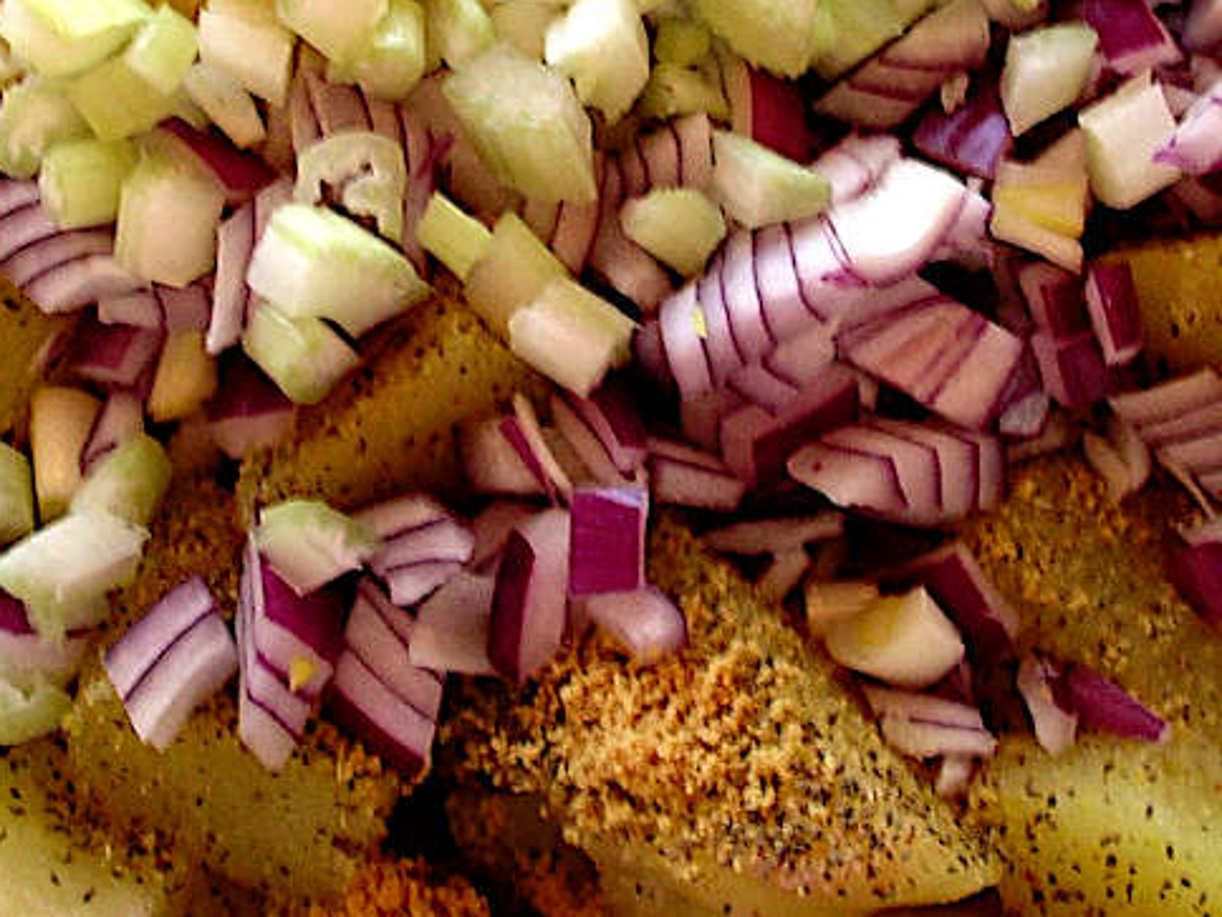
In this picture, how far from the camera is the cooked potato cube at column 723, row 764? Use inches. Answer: Around 11.2 inches.
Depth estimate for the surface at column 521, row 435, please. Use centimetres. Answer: Around 30.1 centimetres.
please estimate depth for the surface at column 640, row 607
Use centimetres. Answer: 29.3 centimetres.
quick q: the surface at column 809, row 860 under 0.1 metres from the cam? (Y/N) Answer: N.
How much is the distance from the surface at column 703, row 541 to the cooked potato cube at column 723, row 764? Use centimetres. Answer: 2.1 centimetres
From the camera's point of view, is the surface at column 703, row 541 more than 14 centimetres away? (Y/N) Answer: Y.
